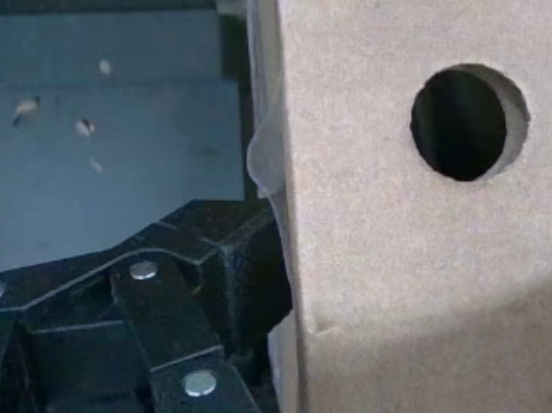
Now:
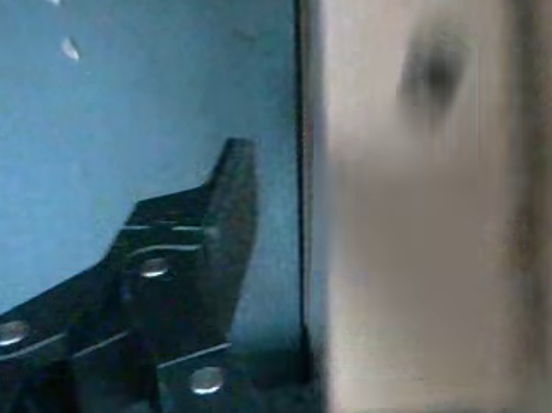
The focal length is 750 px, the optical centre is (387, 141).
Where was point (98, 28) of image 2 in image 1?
[114, 150]
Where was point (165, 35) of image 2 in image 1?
[157, 152]
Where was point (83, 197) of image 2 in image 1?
hidden
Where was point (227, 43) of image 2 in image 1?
[198, 156]
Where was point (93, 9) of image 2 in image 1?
[110, 138]
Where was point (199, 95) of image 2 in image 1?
[181, 190]
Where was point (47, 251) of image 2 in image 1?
hidden
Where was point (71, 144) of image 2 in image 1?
[96, 226]
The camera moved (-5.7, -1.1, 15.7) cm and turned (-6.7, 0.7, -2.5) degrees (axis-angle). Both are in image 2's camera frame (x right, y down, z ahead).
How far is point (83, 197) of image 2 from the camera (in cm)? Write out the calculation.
Match in image 1: hidden, so can't triangulate
Depth by eye ≈ 30.3 cm
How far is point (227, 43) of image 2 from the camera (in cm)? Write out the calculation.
Match in image 1: (198, 156)
Lens distortion: small
With the camera's turn undone = (198, 156) rotated by (6.7, -0.7, 2.5) degrees = (189, 59)
Shift in x = 189 - 227 = -38 px
Pixels from centre = 189 - 387 = -198 px
Depth = (focal length · move right - pixels from centre · move ahead) / shift = (750 · (-5.7) - (-198) · 15.7) / (-38) = (-4275 - (-3108.6)) / (-38) = -1166.4 / (-38) = 30.7 cm
